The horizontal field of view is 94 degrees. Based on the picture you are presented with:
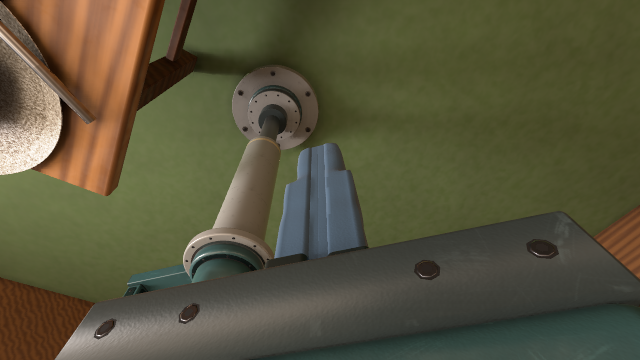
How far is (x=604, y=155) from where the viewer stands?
1527 mm

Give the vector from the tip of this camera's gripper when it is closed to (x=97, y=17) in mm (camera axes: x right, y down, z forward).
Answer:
(-378, -266, 352)

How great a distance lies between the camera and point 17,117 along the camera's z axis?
0.59m

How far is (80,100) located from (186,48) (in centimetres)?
74.3

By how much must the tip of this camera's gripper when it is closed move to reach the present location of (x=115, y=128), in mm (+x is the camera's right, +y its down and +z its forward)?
(-421, -97, 460)

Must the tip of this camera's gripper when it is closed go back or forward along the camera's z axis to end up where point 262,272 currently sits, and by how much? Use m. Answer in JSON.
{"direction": "back", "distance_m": 0.084}

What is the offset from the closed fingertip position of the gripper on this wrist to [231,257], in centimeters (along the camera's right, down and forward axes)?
(-16.1, 14.8, 38.3)

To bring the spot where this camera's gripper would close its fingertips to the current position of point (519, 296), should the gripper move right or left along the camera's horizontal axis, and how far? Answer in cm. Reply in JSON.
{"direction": "right", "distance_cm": 3.1}

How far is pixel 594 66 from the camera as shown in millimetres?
1285

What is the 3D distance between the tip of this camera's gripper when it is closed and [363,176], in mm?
1432

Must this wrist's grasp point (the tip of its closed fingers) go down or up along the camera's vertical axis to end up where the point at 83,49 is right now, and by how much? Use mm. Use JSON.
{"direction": "up", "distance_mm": 223}

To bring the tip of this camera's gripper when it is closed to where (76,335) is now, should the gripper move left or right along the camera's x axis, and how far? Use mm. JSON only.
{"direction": "left", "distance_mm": 57}

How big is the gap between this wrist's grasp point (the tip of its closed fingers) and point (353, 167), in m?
1.39

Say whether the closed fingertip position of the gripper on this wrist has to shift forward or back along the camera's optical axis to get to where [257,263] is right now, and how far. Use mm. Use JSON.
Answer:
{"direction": "forward", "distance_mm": 404}

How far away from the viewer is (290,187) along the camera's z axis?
0.394 feet

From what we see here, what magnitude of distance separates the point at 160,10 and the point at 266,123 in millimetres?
613

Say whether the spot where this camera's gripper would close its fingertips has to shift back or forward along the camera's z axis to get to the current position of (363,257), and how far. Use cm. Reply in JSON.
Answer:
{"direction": "back", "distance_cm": 8.8}

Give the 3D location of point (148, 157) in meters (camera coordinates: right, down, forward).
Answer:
(-0.851, -0.112, 1.480)

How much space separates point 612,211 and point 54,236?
3259 mm

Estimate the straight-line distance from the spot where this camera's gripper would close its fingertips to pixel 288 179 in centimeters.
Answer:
142.4
